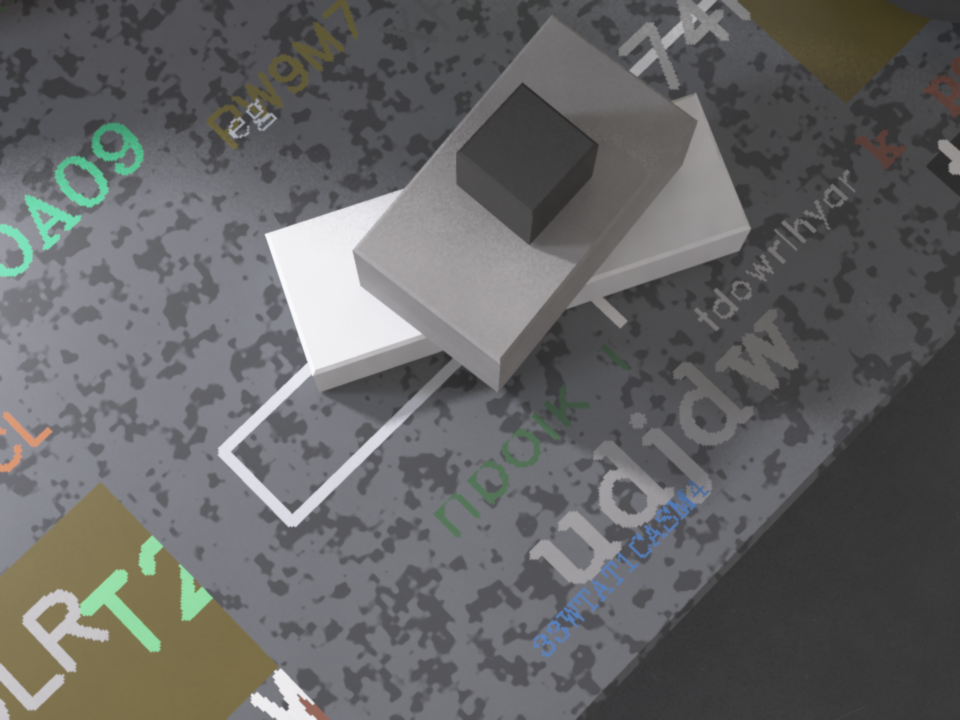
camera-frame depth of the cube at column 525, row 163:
39 cm
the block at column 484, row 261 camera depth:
41 cm
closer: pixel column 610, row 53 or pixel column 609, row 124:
pixel column 609, row 124
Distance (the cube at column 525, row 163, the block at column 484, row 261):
3 cm
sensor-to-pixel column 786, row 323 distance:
47 cm
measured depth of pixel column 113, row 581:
45 cm
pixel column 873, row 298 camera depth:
47 cm
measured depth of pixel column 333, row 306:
44 cm
